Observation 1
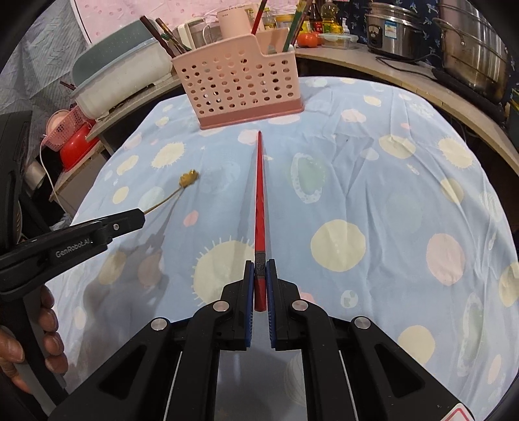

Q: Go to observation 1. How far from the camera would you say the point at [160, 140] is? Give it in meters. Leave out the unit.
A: 0.335
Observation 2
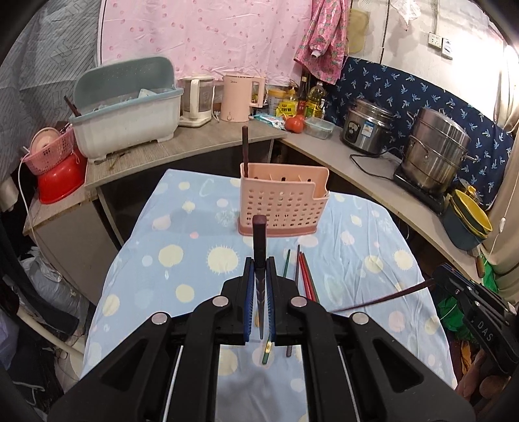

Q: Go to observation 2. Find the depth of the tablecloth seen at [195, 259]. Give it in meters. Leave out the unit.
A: 0.367
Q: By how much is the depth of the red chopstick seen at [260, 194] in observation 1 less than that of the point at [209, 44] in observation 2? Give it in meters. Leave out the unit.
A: 0.495
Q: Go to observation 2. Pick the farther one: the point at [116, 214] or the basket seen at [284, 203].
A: point at [116, 214]
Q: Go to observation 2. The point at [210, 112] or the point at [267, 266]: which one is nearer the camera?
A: point at [267, 266]
